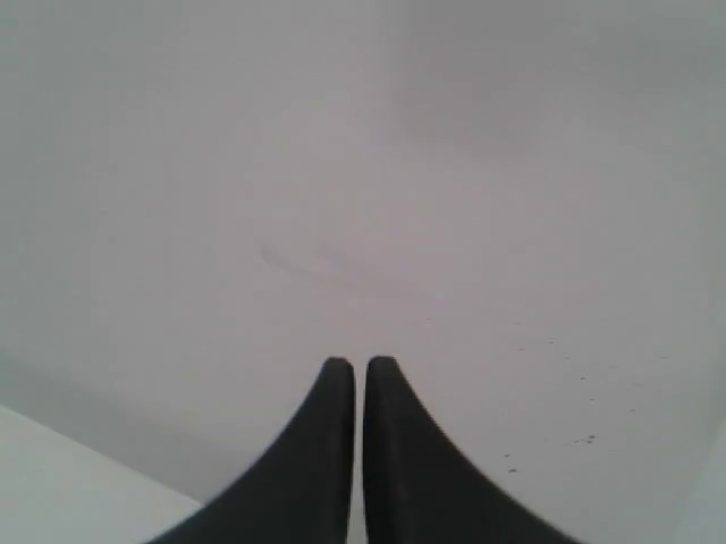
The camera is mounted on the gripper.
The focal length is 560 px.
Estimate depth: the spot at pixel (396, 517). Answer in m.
Roughly 0.065 m from the viewpoint.
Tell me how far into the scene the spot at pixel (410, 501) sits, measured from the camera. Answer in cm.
6.7 cm.
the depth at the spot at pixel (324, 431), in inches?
I'd estimate 3.4 in.
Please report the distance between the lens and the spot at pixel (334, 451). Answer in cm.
Roughly 8.1 cm.
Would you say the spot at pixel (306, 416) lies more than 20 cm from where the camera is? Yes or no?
No
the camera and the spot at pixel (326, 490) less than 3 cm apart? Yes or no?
No
